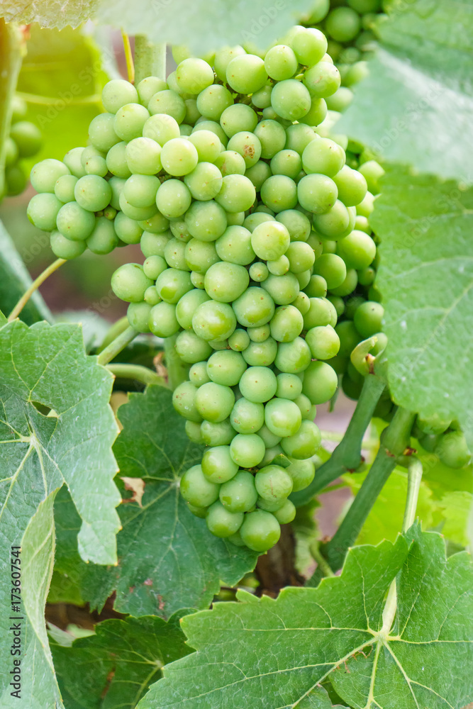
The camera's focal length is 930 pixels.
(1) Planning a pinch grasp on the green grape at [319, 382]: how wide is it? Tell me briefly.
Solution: 1.4 cm wide.
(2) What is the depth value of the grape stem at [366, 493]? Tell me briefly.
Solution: Depth: 33.7 cm.
